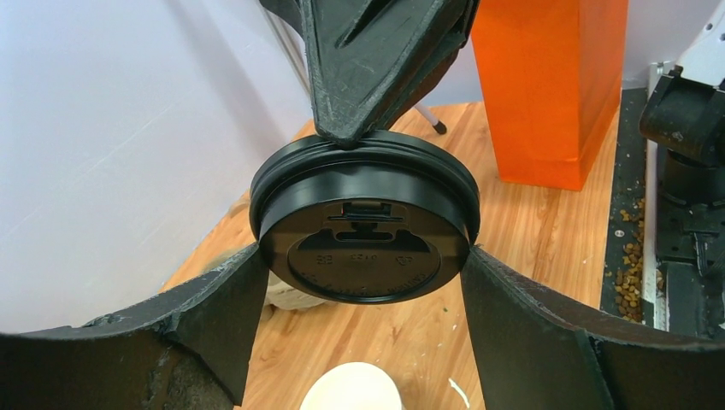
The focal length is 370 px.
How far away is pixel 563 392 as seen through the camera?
2.82 inches

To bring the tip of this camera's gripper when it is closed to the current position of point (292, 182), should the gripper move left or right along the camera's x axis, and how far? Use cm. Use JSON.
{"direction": "left", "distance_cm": 2.2}

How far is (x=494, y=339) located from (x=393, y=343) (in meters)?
0.35

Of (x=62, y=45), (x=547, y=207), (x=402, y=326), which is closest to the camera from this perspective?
(x=402, y=326)

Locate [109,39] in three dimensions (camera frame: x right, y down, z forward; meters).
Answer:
(-0.436, -0.283, 0.612)

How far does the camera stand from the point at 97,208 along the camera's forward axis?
24.11 inches

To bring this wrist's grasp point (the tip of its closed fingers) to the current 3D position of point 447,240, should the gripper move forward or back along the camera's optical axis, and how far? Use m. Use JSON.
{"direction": "back", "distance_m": 0.028}

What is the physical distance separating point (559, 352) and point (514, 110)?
42.9 cm

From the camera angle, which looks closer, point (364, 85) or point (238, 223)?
point (364, 85)

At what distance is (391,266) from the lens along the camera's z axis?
13.6cm

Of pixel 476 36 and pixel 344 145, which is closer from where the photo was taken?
pixel 344 145

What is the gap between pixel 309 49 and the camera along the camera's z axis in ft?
0.39

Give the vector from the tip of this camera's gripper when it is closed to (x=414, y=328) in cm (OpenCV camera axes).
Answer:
(5.5, 12.5, 28.9)

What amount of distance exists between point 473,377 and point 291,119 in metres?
0.77

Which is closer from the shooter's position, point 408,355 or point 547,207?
point 408,355

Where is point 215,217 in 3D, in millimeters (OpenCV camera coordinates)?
(-331, 19, 791)

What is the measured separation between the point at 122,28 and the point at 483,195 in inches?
26.17

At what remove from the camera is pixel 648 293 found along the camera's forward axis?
0.37 meters

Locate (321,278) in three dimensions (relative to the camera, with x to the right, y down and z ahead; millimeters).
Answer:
(-18, 27, 143)

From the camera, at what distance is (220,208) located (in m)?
0.80

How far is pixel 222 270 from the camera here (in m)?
0.11

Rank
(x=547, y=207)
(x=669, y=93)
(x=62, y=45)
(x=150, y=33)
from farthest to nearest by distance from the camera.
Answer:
(x=150, y=33) > (x=62, y=45) > (x=547, y=207) > (x=669, y=93)

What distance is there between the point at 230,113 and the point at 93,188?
307 millimetres

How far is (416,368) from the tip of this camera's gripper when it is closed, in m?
0.30

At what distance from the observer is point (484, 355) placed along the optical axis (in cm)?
11.8

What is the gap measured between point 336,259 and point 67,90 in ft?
2.19

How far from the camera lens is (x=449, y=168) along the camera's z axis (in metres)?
0.12
